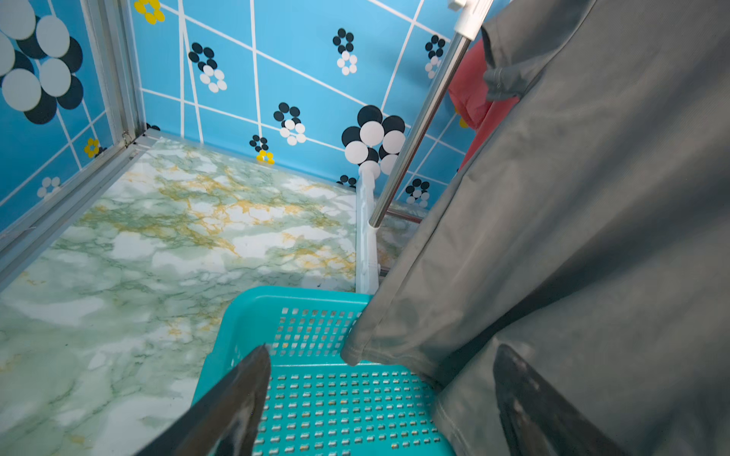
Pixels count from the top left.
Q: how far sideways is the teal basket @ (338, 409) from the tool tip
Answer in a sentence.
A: The sideways correction needed to align the end effector with the teal basket @ (338, 409) is 4.6 centimetres to the left.
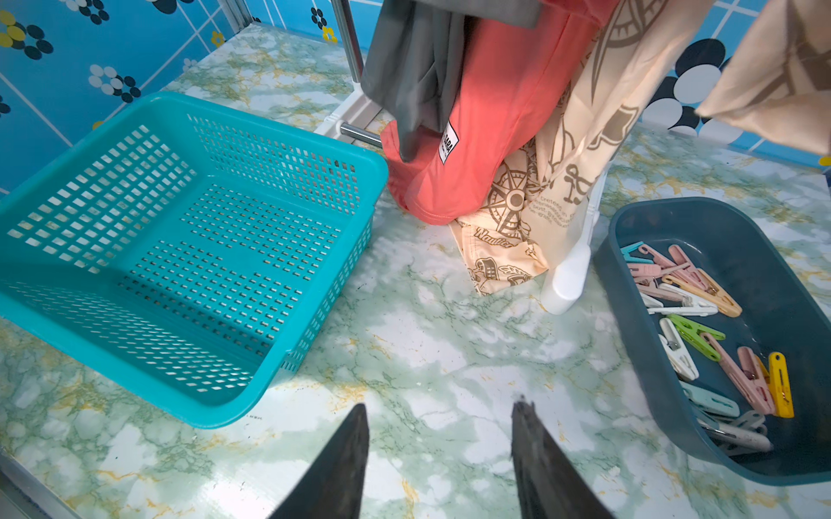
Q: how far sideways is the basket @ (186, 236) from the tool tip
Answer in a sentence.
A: The sideways correction needed to align the end effector with the basket @ (186, 236) is 33.1 centimetres to the left.
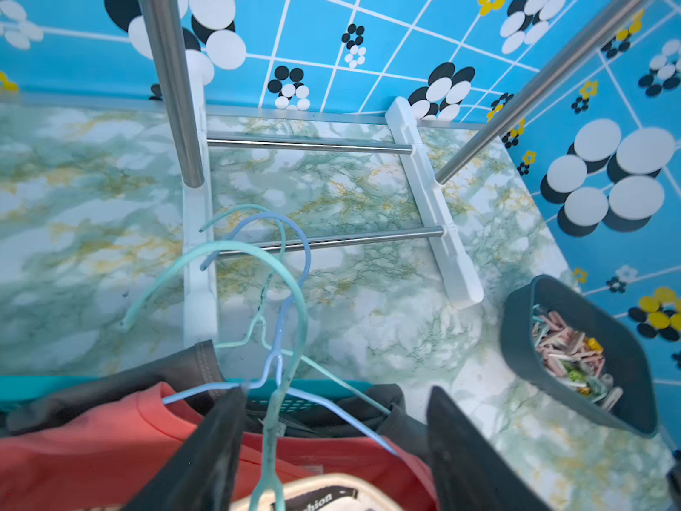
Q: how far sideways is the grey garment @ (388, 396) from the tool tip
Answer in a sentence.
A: The sideways correction needed to align the end effector with the grey garment @ (388, 396) is 5.5 centimetres to the right.
